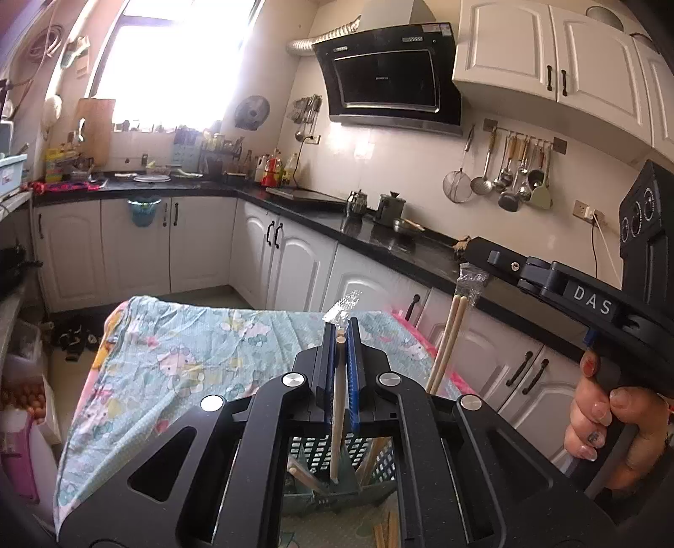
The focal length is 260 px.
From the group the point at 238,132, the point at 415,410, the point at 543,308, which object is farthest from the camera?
the point at 238,132

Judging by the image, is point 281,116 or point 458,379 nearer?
point 458,379

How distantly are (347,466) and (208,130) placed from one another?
2.058 metres

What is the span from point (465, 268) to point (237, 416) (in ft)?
0.517

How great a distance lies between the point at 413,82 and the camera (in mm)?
999

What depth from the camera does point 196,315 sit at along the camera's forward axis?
0.544 m

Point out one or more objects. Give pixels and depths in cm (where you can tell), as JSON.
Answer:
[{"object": "single wooden chopstick", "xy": [337, 404]}, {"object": "teal cartoon cloth", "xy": [189, 358], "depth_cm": 41.6}, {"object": "dark green perforated basket", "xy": [374, 459], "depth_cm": 24.9}]

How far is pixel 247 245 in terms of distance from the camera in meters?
1.411

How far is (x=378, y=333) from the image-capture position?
2.171 feet

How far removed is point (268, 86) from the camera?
169.3 cm

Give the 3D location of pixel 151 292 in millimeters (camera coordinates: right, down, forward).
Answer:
(-1073, 139, 1229)

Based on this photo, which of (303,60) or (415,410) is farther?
(303,60)

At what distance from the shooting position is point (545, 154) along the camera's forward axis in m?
0.801

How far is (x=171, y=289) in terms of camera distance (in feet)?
4.356

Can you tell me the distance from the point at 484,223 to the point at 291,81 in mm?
1916

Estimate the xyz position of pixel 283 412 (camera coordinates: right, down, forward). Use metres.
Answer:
(-0.015, 0.041, 0.066)

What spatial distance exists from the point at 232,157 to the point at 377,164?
108.2cm

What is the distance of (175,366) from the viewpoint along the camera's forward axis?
38.6 centimetres
